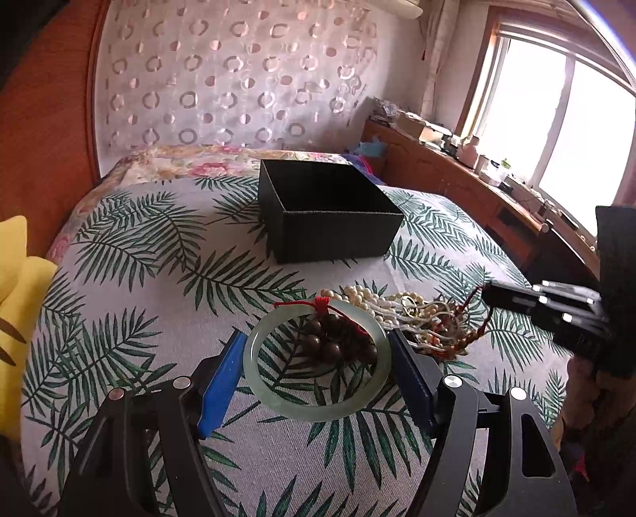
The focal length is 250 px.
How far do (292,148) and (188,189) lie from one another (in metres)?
1.972

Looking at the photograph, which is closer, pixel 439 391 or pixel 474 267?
pixel 439 391

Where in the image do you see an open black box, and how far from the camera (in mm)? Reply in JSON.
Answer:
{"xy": [330, 215], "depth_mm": 204}

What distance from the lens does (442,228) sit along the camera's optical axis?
1.212 ft

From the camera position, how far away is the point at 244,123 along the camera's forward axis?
5.583 feet

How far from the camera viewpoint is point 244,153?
1206 mm

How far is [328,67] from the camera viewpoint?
1520 millimetres

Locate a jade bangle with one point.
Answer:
(317, 411)

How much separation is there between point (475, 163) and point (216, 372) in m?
1.870

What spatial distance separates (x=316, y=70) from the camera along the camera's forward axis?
4.999 feet

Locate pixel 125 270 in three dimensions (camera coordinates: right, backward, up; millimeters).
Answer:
(-181, -179, 0)

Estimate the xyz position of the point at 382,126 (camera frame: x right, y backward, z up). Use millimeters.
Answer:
(568, -1827, 1268)

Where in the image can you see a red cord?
(475, 336)

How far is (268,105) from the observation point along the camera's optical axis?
5.442 ft

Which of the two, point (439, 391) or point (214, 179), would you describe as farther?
point (214, 179)

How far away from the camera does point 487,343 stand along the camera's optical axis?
208 millimetres

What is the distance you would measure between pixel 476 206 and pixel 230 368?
153.2 centimetres

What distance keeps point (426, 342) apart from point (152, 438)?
19.8 cm

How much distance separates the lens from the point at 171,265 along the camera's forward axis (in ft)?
0.649

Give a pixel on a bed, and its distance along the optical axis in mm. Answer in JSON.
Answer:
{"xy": [131, 255], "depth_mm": 194}
